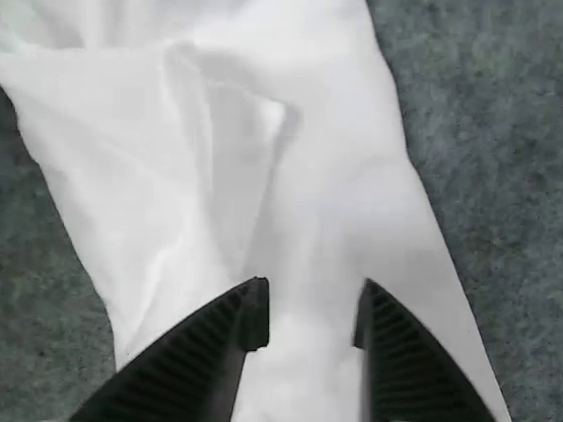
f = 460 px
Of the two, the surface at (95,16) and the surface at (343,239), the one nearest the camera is the surface at (95,16).
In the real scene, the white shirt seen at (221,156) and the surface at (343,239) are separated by 0.057 m, point to point.
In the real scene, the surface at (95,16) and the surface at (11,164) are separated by 0.060 m, point to point.
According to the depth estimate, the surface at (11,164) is 0.165 m from the camera.
